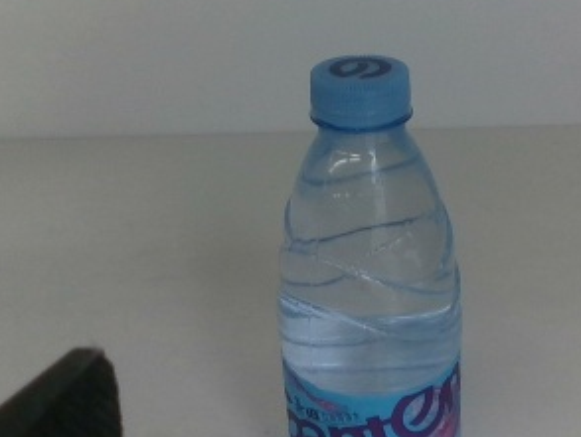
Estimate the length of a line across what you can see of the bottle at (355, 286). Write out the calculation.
Real size ≈ 6.0 cm
Edge pixels: (281, 286), (459, 286)
Size in pixels = 459 - 281 = 178 px
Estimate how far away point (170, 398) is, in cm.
38.8
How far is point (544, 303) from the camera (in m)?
0.439
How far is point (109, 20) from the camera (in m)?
0.619
